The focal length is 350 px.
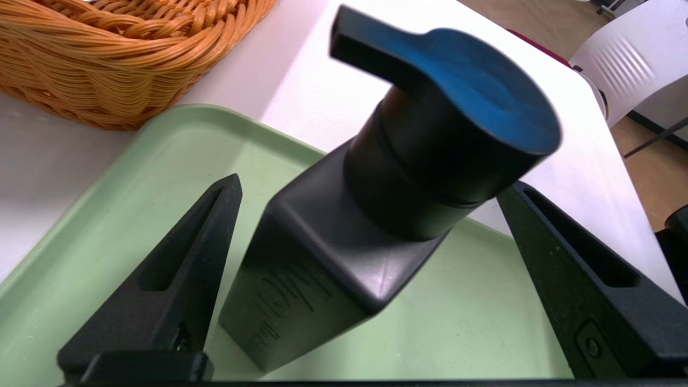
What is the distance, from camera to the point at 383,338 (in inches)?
6.82

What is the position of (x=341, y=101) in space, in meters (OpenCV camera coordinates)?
(-0.001, -0.072, 0.264)

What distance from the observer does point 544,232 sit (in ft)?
0.310

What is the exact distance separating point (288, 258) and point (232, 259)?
0.321 ft

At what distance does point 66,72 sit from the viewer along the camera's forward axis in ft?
0.420

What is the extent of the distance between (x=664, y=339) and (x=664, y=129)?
300.0 cm

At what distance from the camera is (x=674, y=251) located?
34.1 centimetres

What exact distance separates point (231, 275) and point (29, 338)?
71 millimetres

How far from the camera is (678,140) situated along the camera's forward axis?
7.766ft

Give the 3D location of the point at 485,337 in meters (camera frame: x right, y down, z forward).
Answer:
(0.081, 0.081, 0.197)

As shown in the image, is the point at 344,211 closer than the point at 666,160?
Yes

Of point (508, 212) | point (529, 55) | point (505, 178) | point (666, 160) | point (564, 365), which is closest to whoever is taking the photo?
point (505, 178)

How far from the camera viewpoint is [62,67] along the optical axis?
0.406 ft

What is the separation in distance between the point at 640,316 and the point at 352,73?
25.9 cm

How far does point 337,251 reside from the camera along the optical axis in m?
0.070

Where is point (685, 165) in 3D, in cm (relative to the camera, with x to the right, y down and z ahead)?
(227.4, -20.0, 228.0)

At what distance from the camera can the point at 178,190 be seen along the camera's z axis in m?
0.172

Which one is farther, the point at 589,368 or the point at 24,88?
the point at 24,88

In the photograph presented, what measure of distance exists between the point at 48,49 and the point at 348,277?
11.8 centimetres

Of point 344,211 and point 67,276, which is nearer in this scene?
point 344,211

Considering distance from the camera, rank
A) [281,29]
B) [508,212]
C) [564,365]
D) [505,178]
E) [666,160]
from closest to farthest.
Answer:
[505,178], [508,212], [564,365], [281,29], [666,160]

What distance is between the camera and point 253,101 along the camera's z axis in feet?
0.747

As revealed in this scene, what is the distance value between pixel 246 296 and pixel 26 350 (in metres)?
0.085
